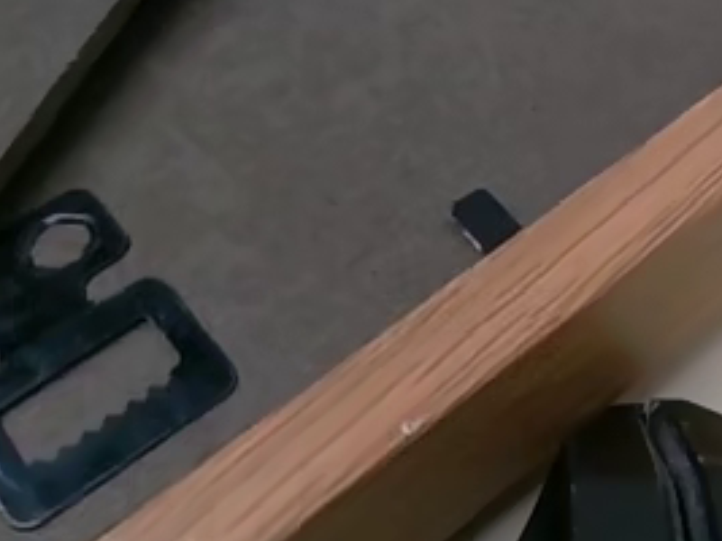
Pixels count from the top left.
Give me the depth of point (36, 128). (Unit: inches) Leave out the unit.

4.6

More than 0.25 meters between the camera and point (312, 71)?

no

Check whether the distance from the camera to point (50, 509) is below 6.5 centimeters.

no

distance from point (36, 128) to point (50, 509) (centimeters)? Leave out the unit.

4.4

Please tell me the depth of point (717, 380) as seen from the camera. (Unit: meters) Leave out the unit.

0.107

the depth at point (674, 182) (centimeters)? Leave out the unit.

8.8

